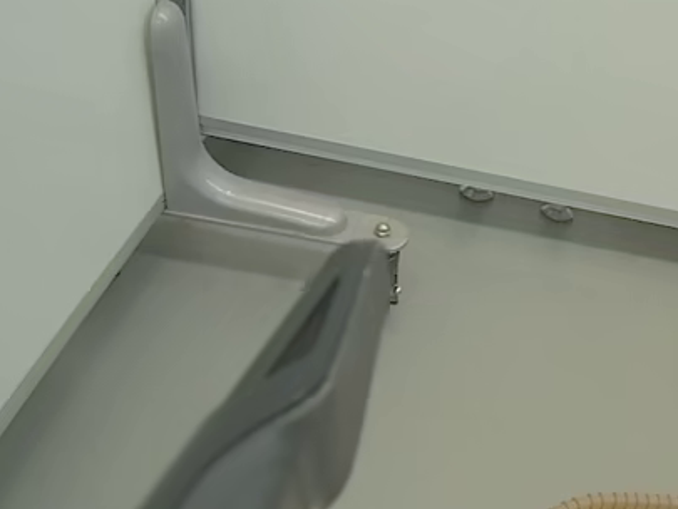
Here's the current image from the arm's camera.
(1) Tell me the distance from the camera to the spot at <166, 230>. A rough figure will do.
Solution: Roughly 33 inches
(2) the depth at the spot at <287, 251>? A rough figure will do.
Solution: Roughly 32 inches
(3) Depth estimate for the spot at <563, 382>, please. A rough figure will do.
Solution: Roughly 28 inches
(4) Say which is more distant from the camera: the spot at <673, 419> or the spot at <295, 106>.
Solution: The spot at <295, 106>
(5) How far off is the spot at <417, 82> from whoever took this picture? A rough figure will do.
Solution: Roughly 30 inches
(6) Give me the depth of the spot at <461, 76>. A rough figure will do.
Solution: Roughly 30 inches
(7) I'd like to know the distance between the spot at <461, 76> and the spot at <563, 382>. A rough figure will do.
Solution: Roughly 12 inches
